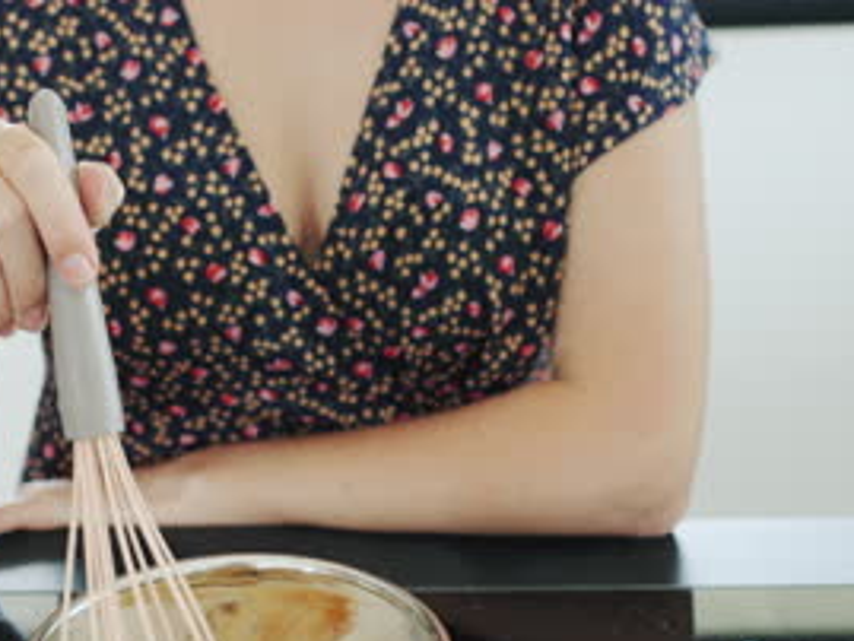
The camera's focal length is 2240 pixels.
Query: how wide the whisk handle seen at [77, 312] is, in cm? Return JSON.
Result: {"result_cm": 1.9}
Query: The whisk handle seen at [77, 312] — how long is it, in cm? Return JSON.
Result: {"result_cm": 12.2}
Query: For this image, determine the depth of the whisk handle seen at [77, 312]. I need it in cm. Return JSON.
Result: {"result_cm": 78.8}
